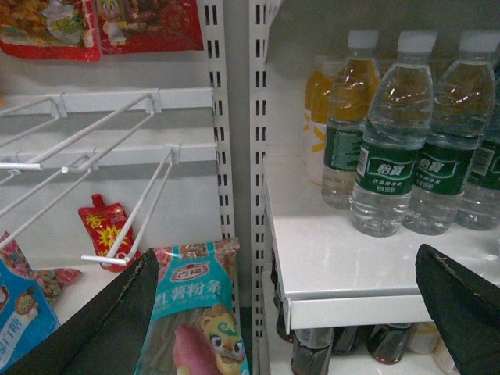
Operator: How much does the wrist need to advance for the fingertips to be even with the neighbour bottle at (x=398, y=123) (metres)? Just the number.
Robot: 0.237
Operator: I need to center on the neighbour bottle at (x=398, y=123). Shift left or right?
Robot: right
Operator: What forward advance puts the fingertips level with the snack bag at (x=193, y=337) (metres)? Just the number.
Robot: 0.230
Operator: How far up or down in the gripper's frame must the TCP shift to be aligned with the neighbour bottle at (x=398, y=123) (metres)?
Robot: down 0.027
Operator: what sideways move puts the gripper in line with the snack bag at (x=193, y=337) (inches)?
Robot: left 4.1
